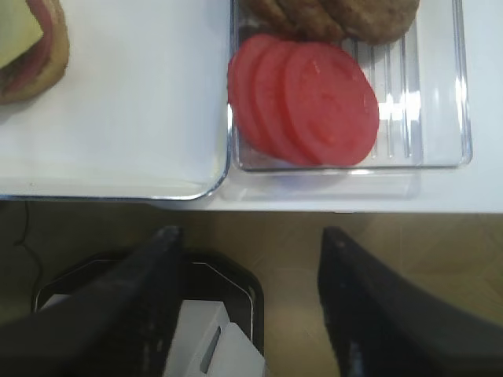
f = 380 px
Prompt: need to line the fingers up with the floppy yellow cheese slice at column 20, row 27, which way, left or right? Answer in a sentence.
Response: Relative to my fingers, the floppy yellow cheese slice at column 20, row 27 is on my left.

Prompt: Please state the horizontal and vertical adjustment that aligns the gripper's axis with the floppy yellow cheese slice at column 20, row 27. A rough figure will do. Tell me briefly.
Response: Go 14 cm to the left and 7 cm up.

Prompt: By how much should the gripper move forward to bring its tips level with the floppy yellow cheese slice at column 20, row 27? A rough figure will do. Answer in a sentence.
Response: For the fingertips to be even with the floppy yellow cheese slice at column 20, row 27, the arm must advance 15 cm.

